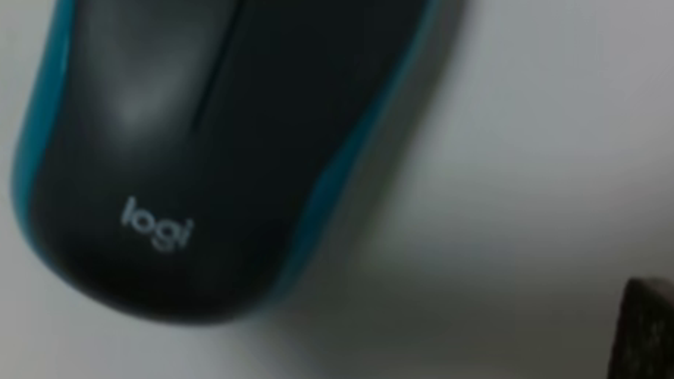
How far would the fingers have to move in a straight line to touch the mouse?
I estimate 1.9 in.
